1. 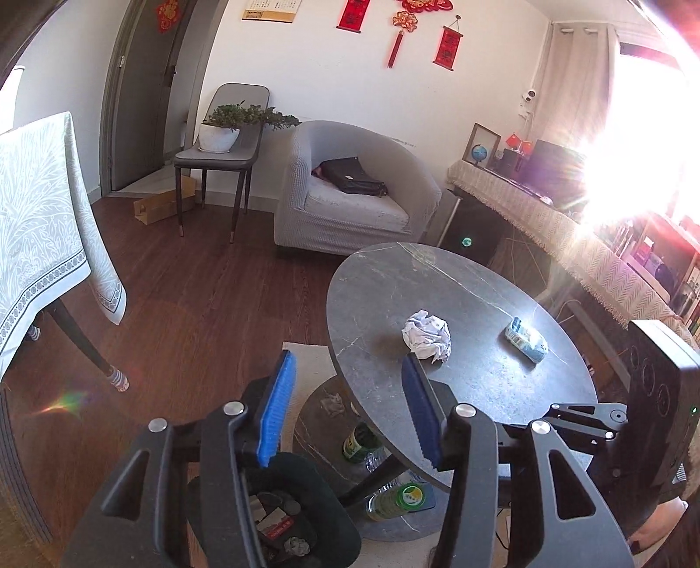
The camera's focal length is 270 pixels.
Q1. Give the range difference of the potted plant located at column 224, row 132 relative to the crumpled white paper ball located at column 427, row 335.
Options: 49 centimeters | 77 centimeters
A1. 77 centimeters

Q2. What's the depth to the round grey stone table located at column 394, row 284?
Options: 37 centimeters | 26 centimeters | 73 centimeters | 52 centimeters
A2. 37 centimeters

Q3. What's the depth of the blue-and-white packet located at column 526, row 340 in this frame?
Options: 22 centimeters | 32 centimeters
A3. 32 centimeters

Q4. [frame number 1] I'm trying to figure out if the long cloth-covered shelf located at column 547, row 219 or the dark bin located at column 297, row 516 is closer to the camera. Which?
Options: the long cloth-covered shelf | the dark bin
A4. the dark bin

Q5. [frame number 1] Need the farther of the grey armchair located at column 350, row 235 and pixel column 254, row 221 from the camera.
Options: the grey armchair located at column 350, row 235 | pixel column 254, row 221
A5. pixel column 254, row 221

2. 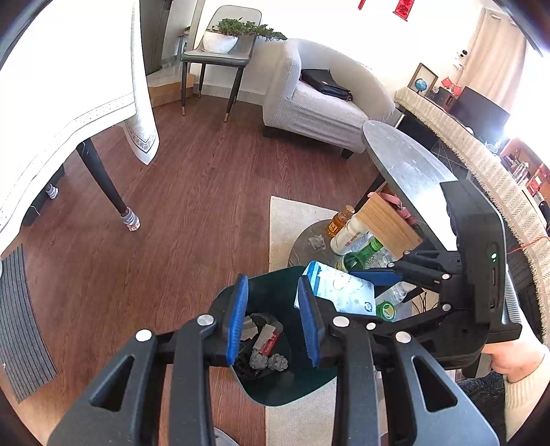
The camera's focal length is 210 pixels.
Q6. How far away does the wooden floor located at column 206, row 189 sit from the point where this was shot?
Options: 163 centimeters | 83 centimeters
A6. 83 centimeters

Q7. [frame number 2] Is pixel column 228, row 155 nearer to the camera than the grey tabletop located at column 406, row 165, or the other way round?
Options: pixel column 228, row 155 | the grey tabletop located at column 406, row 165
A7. the grey tabletop located at column 406, row 165

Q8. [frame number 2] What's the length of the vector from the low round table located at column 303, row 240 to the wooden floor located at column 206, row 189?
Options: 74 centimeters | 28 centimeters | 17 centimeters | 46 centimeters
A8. 46 centimeters

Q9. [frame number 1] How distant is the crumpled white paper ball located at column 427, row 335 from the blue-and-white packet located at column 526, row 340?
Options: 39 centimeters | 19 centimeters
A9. 19 centimeters

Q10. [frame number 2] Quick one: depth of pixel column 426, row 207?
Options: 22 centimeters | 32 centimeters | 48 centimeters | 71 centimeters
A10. 22 centimeters

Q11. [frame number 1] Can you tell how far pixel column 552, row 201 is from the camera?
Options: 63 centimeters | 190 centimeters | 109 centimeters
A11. 109 centimeters

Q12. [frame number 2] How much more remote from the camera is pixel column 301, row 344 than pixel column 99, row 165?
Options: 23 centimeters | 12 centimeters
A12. 12 centimeters

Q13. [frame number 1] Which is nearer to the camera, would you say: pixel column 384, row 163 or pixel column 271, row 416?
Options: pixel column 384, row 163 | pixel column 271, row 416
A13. pixel column 271, row 416

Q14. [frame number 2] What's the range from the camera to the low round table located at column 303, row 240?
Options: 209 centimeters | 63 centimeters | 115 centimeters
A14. 63 centimeters

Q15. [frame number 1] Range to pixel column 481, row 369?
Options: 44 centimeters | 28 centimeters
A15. 28 centimeters

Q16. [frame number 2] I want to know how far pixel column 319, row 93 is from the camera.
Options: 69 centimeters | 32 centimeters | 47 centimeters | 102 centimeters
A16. 102 centimeters

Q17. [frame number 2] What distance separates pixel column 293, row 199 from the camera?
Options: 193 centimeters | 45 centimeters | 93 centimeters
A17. 93 centimeters

